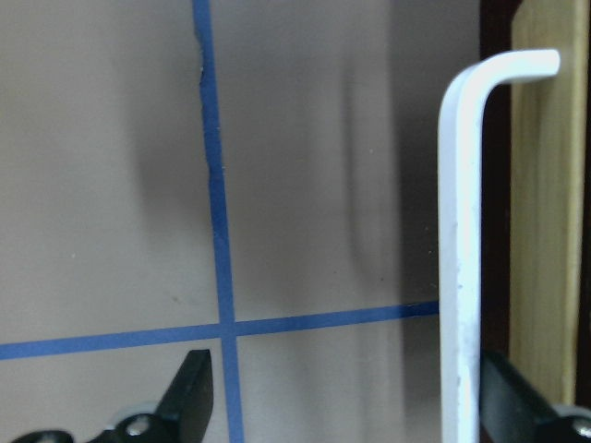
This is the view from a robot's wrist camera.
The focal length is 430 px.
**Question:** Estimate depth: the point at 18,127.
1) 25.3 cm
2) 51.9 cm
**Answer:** 1) 25.3 cm

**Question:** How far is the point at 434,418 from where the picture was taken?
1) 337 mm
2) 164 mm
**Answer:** 1) 337 mm

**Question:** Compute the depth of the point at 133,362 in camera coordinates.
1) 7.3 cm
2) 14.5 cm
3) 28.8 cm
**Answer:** 3) 28.8 cm

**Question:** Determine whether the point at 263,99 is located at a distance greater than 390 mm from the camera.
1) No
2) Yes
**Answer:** 1) No

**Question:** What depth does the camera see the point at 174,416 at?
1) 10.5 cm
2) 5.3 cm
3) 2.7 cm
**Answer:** 1) 10.5 cm

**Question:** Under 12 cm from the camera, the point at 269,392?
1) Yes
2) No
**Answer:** 2) No

